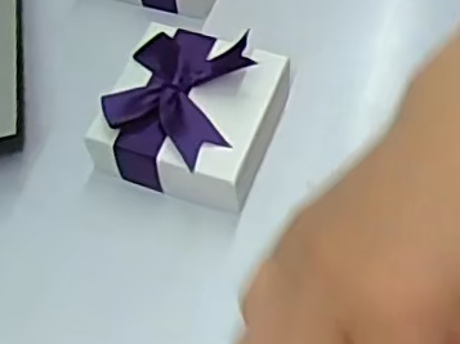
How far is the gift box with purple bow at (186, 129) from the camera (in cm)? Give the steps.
Edges: (247, 32), (176, 197)
True size ≈ 8.0 cm
Size in pixels = √((247 − 176)² + (197 − 32)²) = 180 px
Focal length ≈ 740 px
Depth = focal length × true size / size in pixels = 740 × 8.0 / 180 = 32.9 cm
